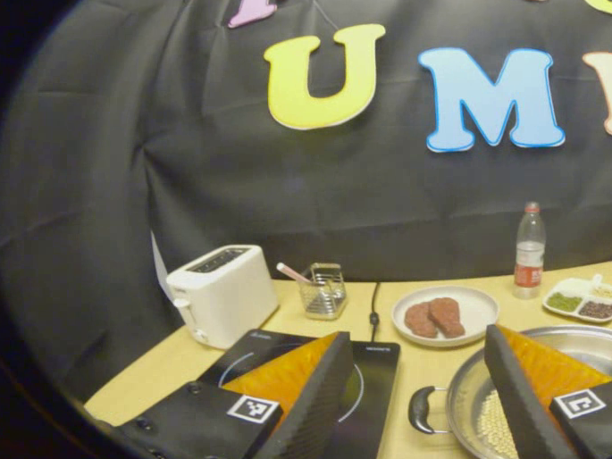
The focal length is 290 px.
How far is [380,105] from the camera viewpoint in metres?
0.630

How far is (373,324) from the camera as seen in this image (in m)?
0.511

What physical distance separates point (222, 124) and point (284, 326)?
0.659 meters

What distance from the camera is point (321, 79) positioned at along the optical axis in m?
0.687

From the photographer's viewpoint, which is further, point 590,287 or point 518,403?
point 590,287

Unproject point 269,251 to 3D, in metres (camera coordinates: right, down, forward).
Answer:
(-0.114, 0.075, 0.867)

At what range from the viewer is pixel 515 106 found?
50.0 centimetres

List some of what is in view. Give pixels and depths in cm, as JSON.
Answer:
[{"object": "cooktop", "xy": [370, 392], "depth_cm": 30.9}, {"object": "pot", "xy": [607, 338], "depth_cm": 20.1}]

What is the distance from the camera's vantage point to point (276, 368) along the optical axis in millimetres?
118

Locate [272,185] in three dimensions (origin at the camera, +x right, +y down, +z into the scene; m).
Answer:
(-0.099, -0.136, 0.793)

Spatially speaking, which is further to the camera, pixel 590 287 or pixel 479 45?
pixel 479 45

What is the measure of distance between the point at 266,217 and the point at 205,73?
0.607m

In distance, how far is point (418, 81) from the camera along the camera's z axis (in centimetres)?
58.1

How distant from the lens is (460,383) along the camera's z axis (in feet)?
0.850

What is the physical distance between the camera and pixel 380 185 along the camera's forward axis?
68.5 cm

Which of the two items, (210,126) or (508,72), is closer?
(508,72)

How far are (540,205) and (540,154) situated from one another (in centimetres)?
15.1

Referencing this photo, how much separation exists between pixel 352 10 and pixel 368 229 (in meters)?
0.751
